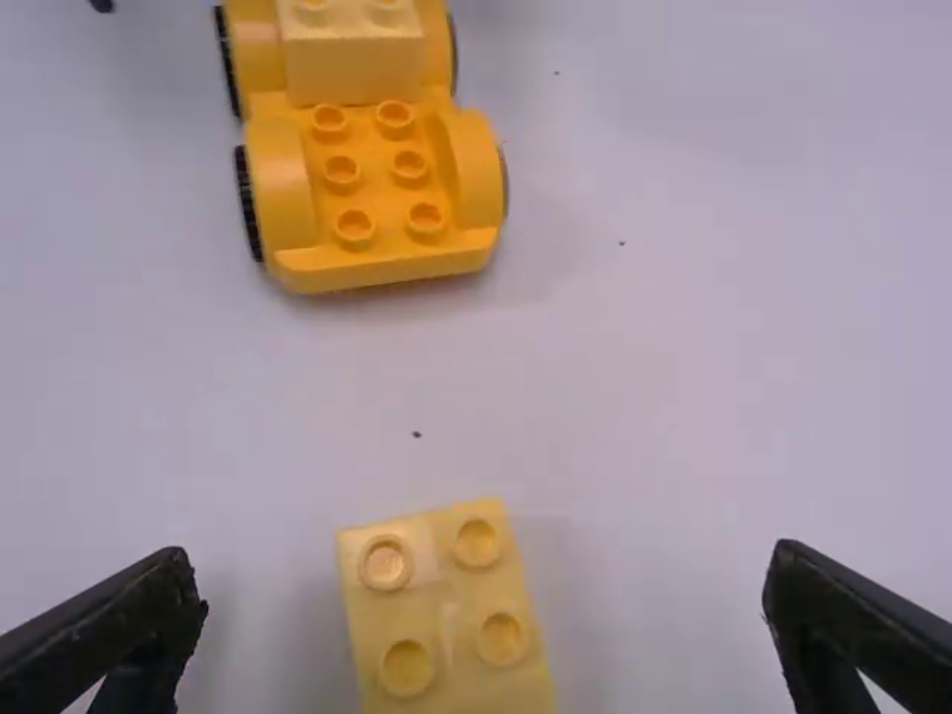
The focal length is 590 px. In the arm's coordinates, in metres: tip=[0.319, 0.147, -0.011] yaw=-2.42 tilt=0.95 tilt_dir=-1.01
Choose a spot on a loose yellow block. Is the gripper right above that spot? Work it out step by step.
Loose yellow block: pixel (448, 610)
Going straight down, the gripper lands at: (471, 584)
Gap right in the image ≈ -0.004 m
Gap up in the image ≈ -0.005 m
Image right, in the arm's axes = (cos(yaw), sin(yaw)) = (cos(-2.42), sin(-2.42)) = (-0.751, -0.661)
Image up, in the arm's axes = (-sin(yaw), cos(yaw)) = (0.661, -0.751)
Move = gap right * image right + gap up * image up = -0.004 * (-0.751, -0.661) + (-0.005) * (0.661, -0.751) = (0.000, 0.006) m
New position = tip + move = (0.319, 0.147) + (0.000, 0.006) = (0.319, 0.153) m
Distance to move = sqrt(0.000^2 + 0.006^2) = 0.006 m
Lined up (within 0.02 m)? 0.006 < 0.02, so yes
